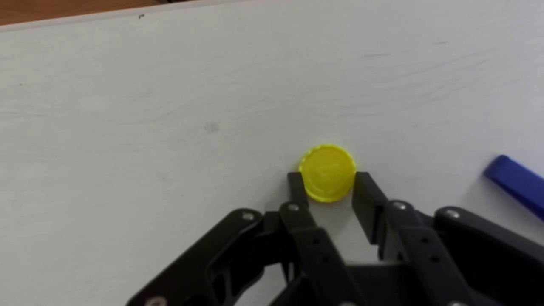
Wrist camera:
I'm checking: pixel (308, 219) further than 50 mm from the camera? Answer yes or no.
Yes
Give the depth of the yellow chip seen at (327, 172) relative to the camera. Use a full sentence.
From the viewpoint of this photo, the yellow chip seen at (327, 172) is 168 mm away.
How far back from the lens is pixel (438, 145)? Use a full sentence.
The picture puts pixel (438, 145) at a depth of 173 mm.
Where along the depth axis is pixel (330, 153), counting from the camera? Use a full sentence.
By my estimate, pixel (330, 153) is 168 mm from the camera.
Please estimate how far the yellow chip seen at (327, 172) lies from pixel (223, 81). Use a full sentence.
The distance from the yellow chip seen at (327, 172) to pixel (223, 81) is 75 mm.
